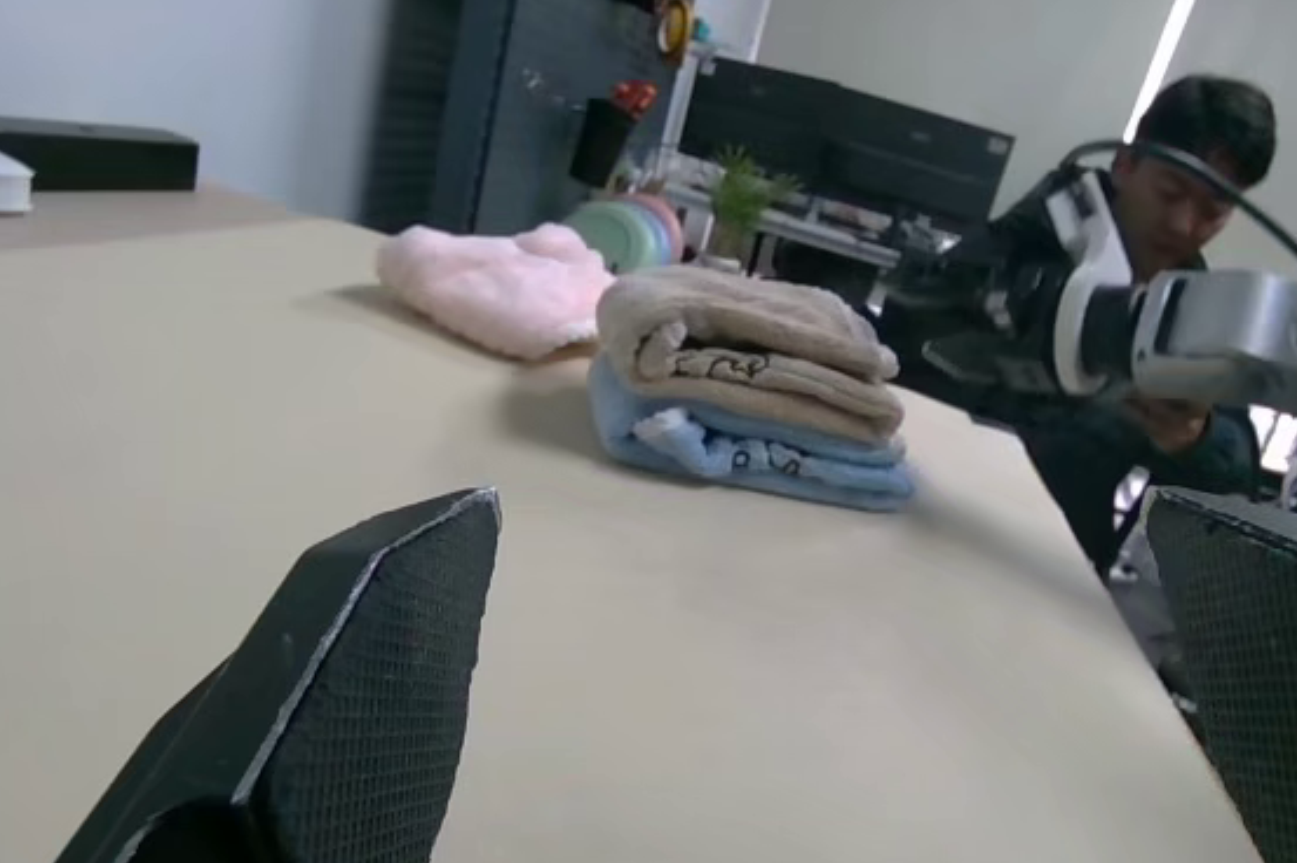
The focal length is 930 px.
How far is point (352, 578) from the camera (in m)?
0.072
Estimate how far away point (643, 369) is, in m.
0.416
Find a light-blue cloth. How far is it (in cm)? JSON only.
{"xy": [676, 437], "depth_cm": 41.7}
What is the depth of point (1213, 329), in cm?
41.5
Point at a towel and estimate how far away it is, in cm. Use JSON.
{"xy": [775, 352], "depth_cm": 44.5}
